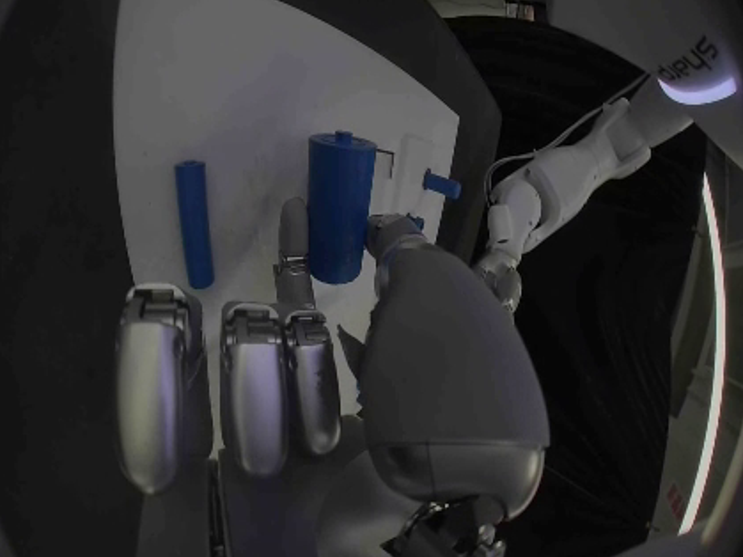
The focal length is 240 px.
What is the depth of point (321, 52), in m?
0.131
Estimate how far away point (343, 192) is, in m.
0.111
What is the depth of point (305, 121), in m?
0.141
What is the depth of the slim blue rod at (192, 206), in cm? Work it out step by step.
Actual span ≈ 5.0 cm
Opposite edges: (189, 162), (199, 287)
Span in pixels = √((199 - 189)² + (287 - 162)²) = 125 px
Depth = focal length × actual span / span in pixels = 240 × 5.0 / 125 = 9.6 cm
